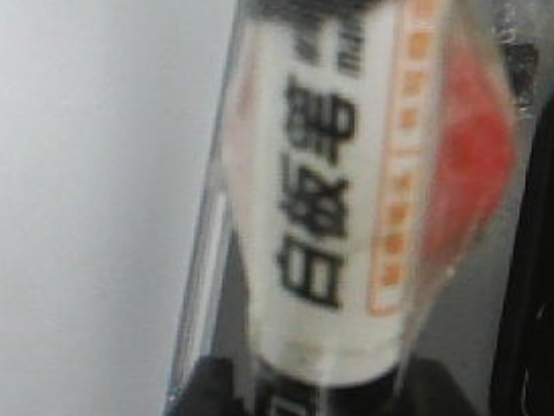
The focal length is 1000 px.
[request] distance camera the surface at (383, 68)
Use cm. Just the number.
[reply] 8.2
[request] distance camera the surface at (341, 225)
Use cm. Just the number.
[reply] 8.9
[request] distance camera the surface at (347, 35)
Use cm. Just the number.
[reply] 8.0
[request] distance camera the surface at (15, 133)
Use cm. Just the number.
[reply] 29.8
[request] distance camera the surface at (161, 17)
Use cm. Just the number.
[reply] 34.0
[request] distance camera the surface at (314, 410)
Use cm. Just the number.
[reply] 9.9
